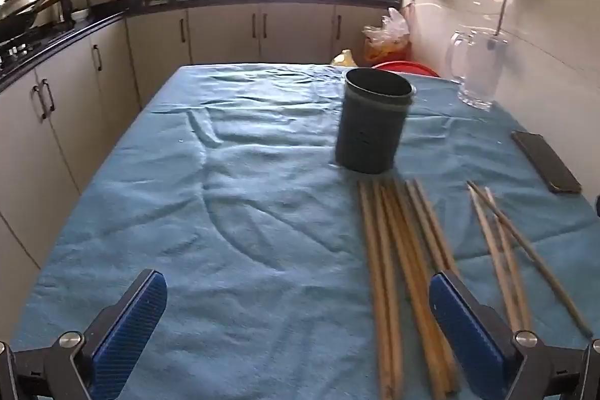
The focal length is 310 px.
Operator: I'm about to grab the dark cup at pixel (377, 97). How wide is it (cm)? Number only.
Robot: 6.9
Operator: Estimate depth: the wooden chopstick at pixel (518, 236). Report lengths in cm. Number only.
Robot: 27.7
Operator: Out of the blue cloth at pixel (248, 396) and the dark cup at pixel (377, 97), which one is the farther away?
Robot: dark cup
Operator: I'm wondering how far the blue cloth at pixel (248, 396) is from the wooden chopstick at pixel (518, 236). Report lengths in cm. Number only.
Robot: 30.6
